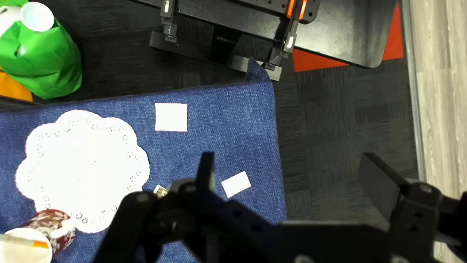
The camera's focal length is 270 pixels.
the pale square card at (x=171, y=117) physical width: 6.5 centimetres
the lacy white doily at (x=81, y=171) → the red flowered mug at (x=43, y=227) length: 11.3 centimetres
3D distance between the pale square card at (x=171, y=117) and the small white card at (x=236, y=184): 20.1 centimetres
